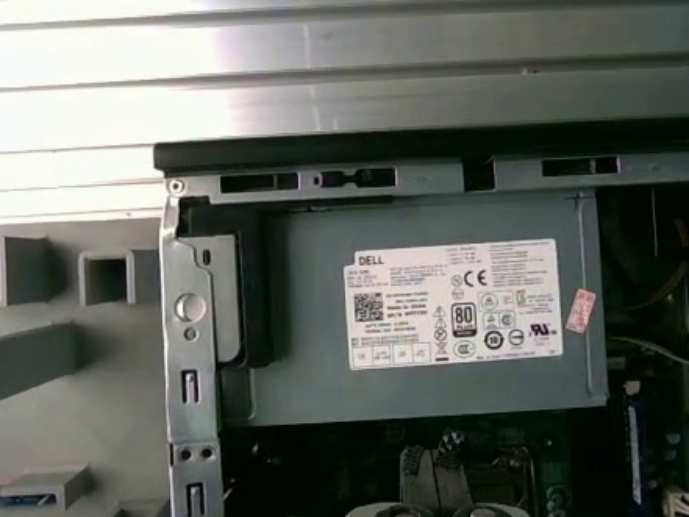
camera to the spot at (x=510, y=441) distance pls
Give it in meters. 0.361 meters
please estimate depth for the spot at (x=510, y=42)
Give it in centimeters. 37.4 centimeters
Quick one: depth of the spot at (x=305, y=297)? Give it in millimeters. 225 millimeters
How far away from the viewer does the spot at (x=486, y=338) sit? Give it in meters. 0.222 meters
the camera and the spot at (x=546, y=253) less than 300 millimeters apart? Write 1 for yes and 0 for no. 1
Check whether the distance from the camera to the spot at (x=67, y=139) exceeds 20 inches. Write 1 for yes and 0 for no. 0
